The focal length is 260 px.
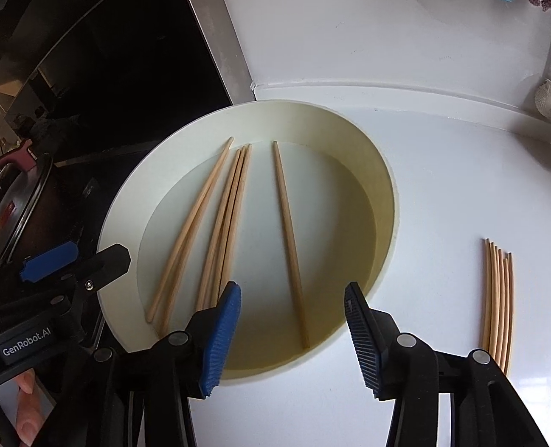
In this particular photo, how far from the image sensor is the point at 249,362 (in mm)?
187

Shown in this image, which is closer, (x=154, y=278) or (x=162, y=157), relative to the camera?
(x=154, y=278)

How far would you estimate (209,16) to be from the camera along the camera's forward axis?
0.241 metres

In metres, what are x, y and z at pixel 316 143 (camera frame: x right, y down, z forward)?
(0.045, -0.090, 0.282)

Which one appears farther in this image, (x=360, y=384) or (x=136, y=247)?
(x=136, y=247)

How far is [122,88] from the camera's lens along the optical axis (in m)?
0.333

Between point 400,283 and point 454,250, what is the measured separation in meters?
0.069

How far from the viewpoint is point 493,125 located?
278mm

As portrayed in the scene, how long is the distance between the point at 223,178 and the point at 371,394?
271 millimetres

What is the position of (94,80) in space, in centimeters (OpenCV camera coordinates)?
(-31.9, -24.8, 32.0)

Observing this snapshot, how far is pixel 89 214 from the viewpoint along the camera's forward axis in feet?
0.985

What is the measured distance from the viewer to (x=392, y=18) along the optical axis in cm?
22.7

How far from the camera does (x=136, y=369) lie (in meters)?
0.065

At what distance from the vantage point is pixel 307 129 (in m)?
0.274

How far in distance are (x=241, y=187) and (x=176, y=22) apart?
22.5cm

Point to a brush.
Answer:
(550, 85)

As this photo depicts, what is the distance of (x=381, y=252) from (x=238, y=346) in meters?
0.137

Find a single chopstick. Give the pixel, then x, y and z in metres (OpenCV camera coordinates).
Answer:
[289,238], at (0.012, 0.013, 0.235)

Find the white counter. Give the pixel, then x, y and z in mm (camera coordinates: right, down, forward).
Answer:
[439, 178], at (191, -54, 259)

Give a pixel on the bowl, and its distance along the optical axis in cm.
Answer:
[380,178], 20.1 cm

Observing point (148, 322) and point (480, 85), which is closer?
point (148, 322)
